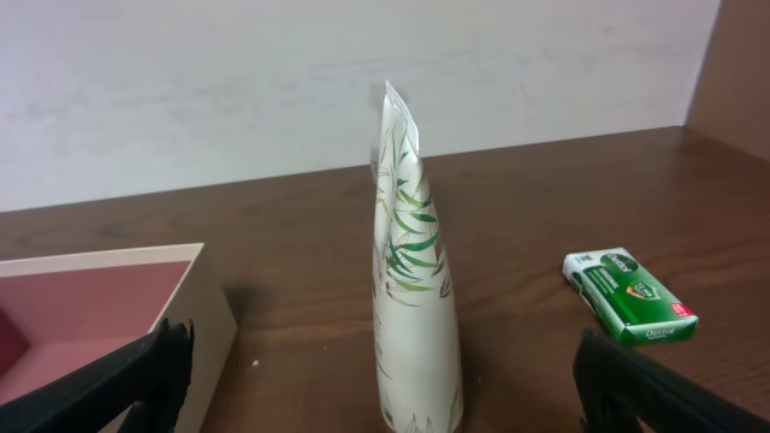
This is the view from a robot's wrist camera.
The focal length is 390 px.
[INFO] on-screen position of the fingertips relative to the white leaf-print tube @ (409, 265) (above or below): Below.
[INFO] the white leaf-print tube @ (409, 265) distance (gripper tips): 7 centimetres.
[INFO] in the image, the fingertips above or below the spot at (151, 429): Above.
